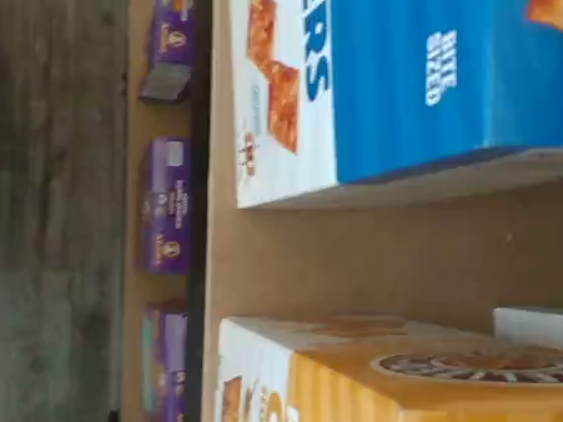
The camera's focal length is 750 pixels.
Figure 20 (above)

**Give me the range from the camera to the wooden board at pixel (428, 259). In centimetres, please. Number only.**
34.9

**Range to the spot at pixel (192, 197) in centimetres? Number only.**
37.4

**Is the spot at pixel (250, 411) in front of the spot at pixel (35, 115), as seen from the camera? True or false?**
true

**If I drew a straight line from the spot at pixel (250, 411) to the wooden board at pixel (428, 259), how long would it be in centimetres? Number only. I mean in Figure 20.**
13.8

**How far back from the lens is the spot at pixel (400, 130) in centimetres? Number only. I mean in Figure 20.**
15.9

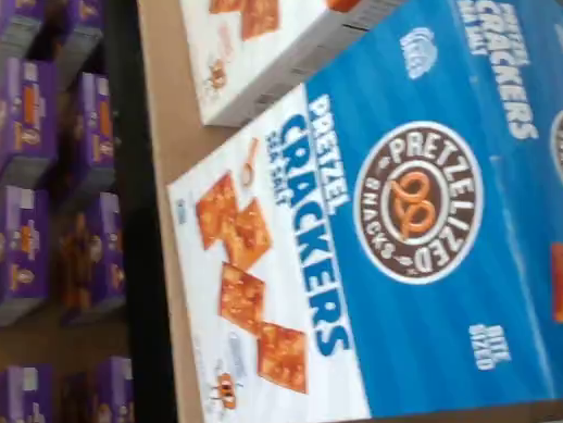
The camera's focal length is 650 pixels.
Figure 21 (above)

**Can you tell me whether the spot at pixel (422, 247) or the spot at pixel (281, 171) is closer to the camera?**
spot at pixel (422, 247)

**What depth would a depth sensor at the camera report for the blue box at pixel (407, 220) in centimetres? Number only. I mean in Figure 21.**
23.4

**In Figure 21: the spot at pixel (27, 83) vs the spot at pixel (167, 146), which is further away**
spot at pixel (27, 83)

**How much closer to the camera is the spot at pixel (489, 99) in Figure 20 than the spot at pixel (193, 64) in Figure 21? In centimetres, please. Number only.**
29.5

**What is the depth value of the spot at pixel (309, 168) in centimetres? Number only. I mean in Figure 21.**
27.6

